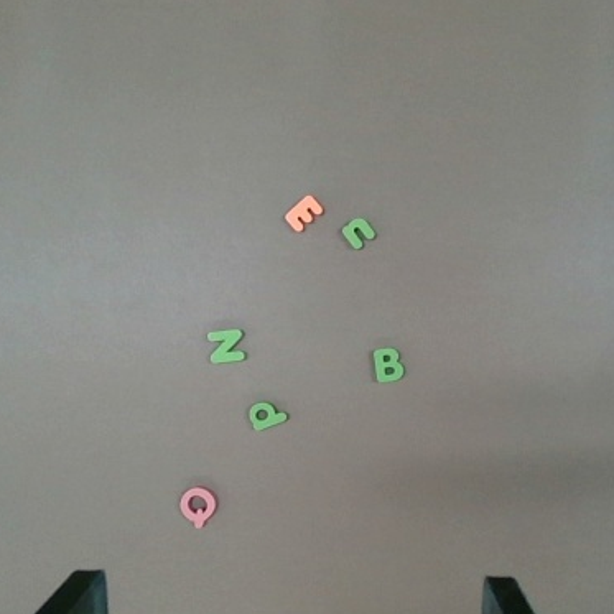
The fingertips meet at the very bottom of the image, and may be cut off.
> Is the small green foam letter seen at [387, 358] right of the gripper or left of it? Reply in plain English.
Horizontally, the small green foam letter seen at [387, 358] is offset from the gripper to the right.
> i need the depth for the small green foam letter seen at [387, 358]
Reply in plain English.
The z-distance from the camera to the small green foam letter seen at [387, 358] is 0.599 meters.
